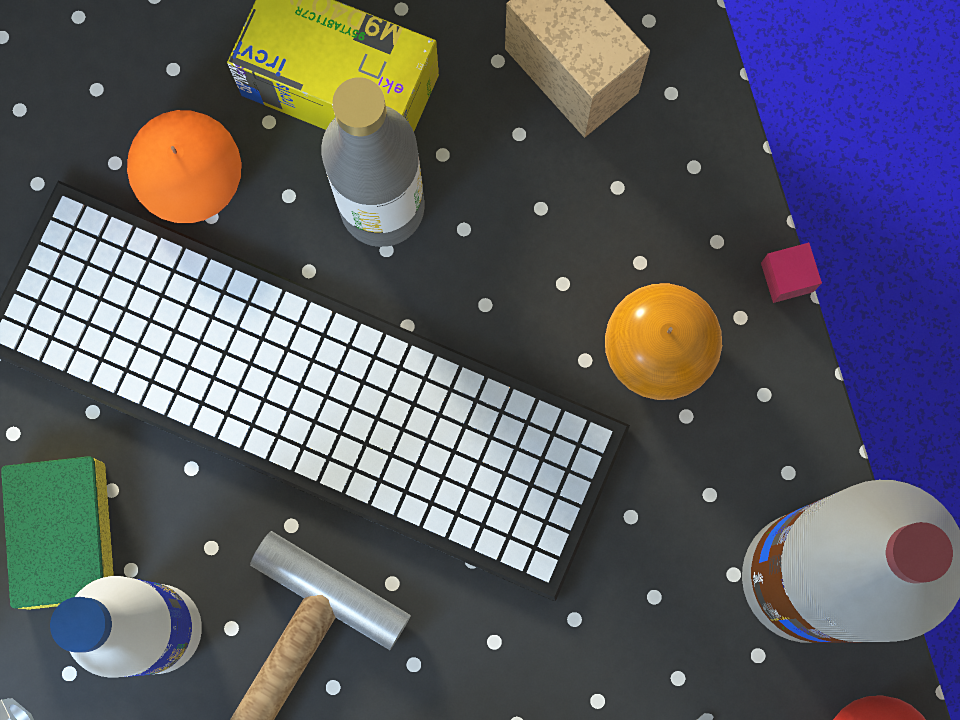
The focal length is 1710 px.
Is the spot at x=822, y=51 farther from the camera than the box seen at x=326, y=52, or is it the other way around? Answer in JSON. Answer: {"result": "spot at x=822, y=51"}
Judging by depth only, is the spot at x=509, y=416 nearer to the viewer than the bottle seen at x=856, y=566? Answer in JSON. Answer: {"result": false}
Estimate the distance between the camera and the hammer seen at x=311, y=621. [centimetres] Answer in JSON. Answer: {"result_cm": 113.1}
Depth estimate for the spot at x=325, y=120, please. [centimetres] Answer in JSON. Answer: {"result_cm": 118.9}
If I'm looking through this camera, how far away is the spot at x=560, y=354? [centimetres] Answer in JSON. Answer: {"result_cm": 118.7}
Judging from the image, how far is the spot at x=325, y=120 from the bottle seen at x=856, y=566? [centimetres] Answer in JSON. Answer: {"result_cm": 50.5}
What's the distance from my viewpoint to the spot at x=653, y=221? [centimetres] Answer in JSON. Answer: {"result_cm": 120.2}
